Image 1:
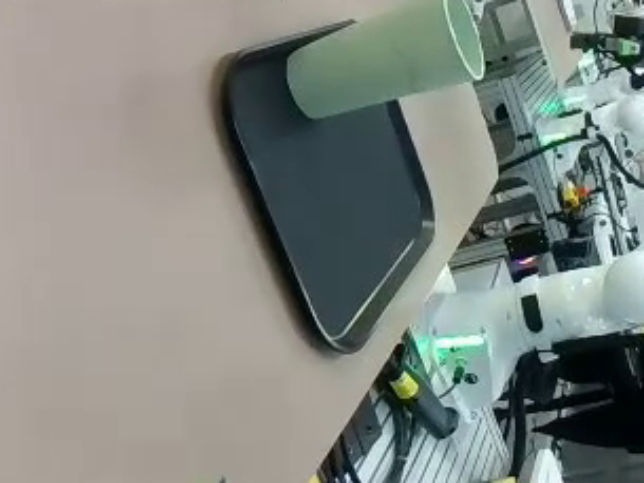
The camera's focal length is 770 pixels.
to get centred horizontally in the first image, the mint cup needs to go left.
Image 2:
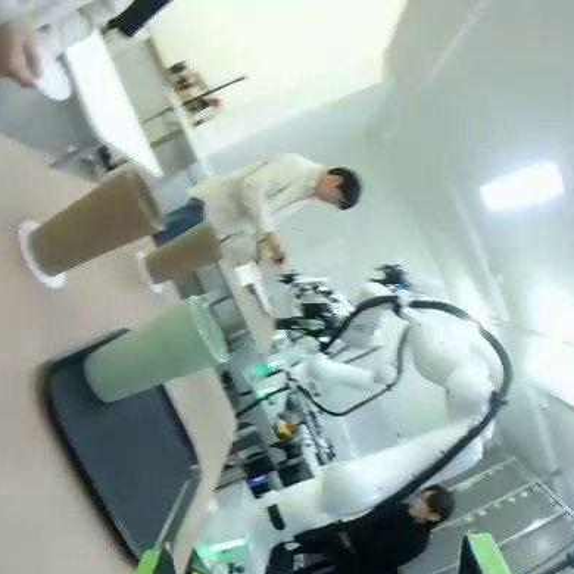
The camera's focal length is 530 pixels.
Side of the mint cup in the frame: left.
